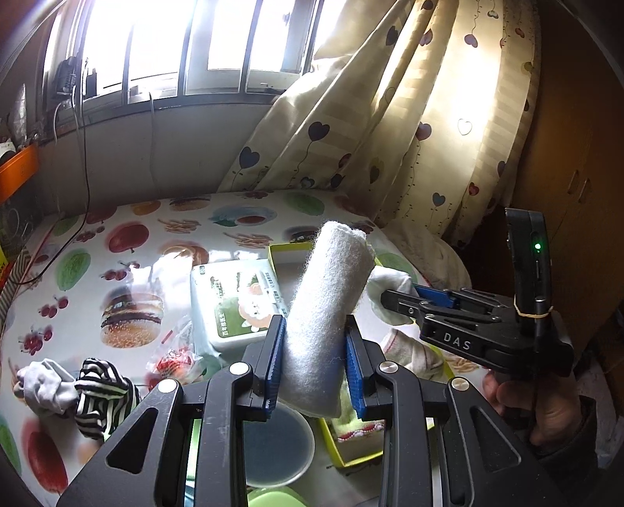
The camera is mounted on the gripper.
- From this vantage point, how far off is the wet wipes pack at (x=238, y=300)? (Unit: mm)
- 207mm
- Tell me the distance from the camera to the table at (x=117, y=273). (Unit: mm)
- 273mm
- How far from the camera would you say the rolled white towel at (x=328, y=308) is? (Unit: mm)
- 107mm
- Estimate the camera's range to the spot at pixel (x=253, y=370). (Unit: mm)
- 78mm
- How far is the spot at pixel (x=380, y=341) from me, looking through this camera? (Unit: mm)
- 273mm
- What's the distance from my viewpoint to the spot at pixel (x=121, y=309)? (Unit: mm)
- 233mm
